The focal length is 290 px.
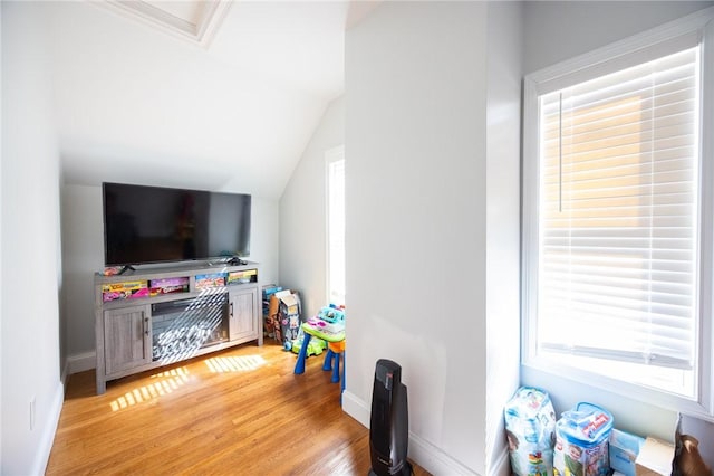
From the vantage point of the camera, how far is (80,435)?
68.6 inches

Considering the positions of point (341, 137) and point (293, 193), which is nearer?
point (341, 137)

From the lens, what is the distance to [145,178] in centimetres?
279

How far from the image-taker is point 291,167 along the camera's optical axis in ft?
11.3

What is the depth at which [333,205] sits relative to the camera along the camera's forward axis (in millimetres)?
3035

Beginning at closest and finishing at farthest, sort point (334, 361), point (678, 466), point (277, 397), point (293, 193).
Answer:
point (678, 466), point (277, 397), point (334, 361), point (293, 193)

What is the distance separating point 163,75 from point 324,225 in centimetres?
182

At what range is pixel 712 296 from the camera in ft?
3.69

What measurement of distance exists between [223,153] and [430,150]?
2308 millimetres

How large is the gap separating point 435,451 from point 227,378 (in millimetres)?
1771

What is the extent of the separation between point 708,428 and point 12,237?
3.01 meters

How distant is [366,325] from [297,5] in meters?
2.01

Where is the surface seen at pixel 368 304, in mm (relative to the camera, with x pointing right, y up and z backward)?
(75, -427, -1833)

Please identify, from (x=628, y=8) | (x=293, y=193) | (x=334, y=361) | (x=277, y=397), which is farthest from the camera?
(x=293, y=193)

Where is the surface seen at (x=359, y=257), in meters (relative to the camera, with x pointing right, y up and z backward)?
(0.02, -0.13, -1.89)

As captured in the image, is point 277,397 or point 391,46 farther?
point 277,397

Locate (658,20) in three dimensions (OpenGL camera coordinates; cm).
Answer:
(128, 92, -121)

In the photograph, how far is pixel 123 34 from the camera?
1.89 metres

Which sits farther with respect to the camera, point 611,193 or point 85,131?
point 85,131

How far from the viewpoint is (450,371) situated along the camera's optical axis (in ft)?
4.65

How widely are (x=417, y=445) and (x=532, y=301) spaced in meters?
1.00

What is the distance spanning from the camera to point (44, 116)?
66.2 inches

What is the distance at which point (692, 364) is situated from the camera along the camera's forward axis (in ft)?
3.89
